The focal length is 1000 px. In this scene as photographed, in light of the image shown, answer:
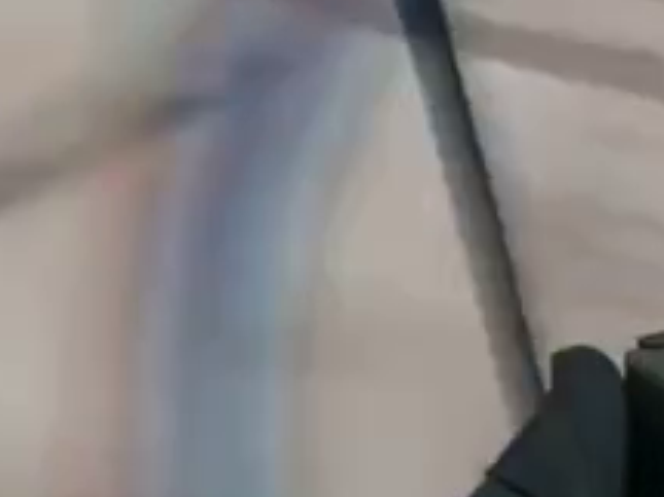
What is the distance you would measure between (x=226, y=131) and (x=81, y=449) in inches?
2.60

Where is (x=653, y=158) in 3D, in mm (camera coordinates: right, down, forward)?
(57, -16, 170)

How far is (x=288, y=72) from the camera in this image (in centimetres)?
19.5

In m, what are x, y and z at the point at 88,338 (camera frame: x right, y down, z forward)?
(-0.045, 0.017, 0.204)

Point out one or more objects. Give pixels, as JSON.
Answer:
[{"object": "thin black zip tie", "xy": [452, 158]}]

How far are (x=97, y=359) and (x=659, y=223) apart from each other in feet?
0.358

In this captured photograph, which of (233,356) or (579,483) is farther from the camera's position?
(233,356)

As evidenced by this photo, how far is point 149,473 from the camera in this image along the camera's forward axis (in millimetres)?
197

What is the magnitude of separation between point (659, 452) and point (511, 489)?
0.016 meters

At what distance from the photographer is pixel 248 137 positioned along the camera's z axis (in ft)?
0.644

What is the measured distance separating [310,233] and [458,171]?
0.030 meters

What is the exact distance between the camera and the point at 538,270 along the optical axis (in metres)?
0.175

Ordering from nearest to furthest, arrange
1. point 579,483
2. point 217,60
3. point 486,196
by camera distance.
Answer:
point 579,483, point 486,196, point 217,60

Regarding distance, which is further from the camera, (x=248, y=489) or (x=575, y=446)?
(x=248, y=489)

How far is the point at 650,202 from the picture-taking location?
16.9cm

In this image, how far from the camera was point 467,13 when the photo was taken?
0.184 metres

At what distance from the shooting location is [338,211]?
0.620 ft

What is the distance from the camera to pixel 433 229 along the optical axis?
0.182 metres
